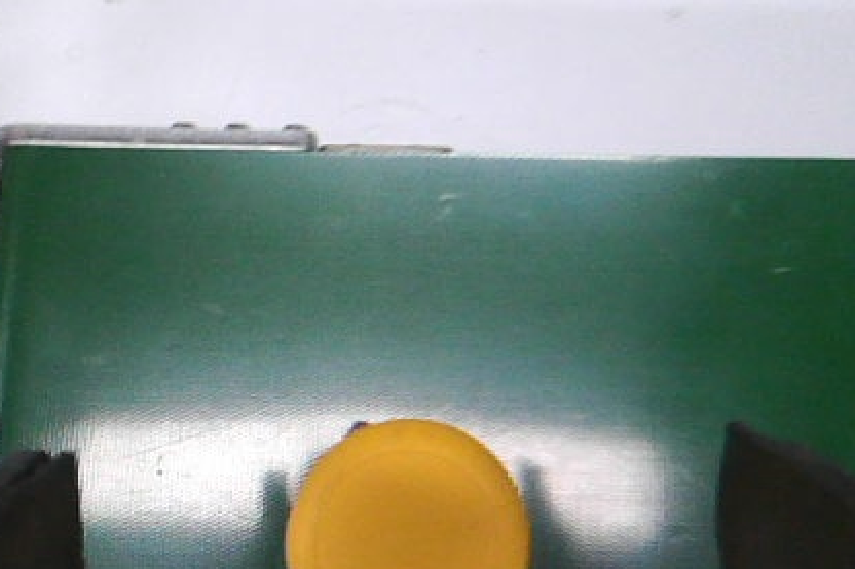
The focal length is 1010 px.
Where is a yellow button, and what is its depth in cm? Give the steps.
Position in the image: (410, 541)
Endpoints: (284, 546), (531, 546)
Size in pixels = 531 - 284 = 247 px
Actual size ≈ 3.7 cm
Distance from the camera = focal length × actual size / size in pixels = 1010 × 3.7 / 247 = 15.1 cm
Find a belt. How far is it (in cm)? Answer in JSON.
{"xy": [767, 302], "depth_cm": 23.6}
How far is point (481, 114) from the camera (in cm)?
31.9
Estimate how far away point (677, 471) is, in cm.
23.0
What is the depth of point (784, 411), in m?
0.23
